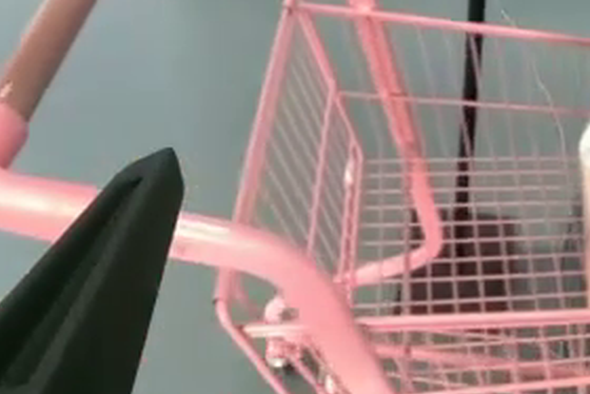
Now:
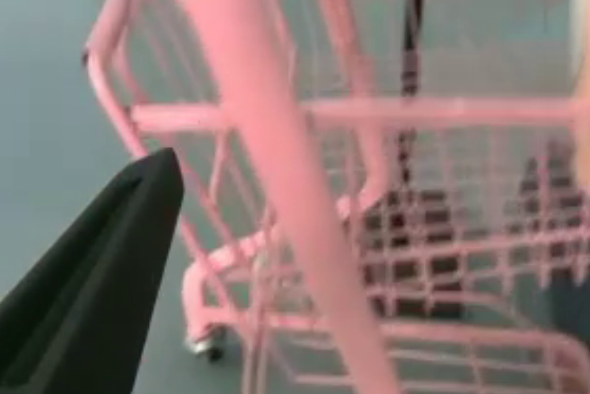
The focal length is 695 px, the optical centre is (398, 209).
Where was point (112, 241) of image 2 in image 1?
on the gripper
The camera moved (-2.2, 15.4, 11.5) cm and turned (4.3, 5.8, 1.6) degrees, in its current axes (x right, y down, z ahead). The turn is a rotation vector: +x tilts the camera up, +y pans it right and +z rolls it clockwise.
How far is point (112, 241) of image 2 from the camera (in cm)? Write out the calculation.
Same point in image 1: it moves with the camera, so can't triangulate
Depth ≈ 10.1 cm
